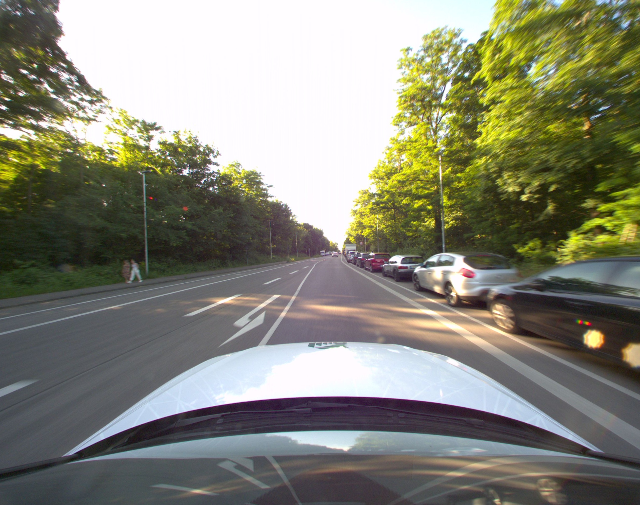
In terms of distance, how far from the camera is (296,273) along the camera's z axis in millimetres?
17865

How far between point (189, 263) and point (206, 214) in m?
5.86

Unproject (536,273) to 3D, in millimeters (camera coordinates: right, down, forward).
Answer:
(3517, 363, 3968)

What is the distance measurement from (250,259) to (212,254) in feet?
29.2

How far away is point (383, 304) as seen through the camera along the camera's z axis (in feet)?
22.2

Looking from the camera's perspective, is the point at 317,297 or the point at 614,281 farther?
the point at 317,297

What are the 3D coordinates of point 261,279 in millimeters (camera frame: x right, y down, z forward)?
(-3888, 1716, 14874)

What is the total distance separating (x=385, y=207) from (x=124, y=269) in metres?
30.6

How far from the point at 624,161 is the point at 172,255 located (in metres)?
29.4

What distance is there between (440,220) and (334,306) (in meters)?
18.1

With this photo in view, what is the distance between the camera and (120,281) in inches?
669

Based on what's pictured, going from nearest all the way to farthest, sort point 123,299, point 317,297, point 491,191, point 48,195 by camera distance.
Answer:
point 317,297 → point 123,299 → point 491,191 → point 48,195

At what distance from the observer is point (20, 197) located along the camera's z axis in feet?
63.5

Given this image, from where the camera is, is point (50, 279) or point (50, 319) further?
point (50, 279)

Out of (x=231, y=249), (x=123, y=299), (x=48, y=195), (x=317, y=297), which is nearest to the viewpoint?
(x=317, y=297)

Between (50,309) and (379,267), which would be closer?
(50,309)

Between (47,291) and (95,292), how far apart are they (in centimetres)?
265

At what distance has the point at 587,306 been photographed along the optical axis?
9.97ft

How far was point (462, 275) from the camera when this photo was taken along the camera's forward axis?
6.21 meters

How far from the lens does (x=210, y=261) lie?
2960 centimetres

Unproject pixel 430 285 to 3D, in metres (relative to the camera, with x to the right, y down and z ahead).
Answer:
(3.53, 1.12, 7.96)

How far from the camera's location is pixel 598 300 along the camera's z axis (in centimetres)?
289

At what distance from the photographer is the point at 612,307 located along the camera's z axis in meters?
2.78
